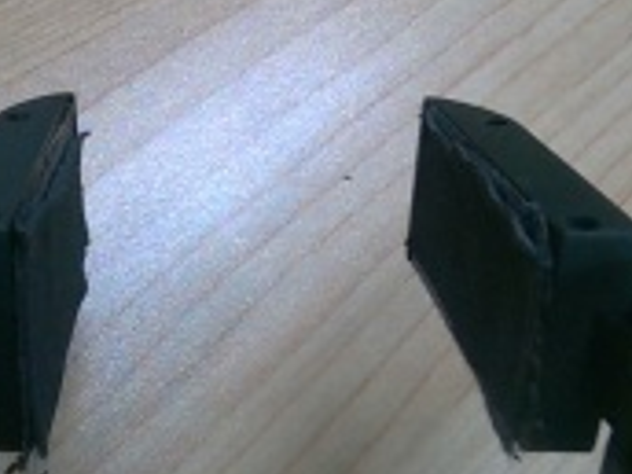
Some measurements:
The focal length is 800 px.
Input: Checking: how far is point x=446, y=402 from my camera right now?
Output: 13.2 centimeters.
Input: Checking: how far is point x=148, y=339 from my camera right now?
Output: 12.1 centimeters.
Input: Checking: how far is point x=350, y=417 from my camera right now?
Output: 12.7 centimeters.
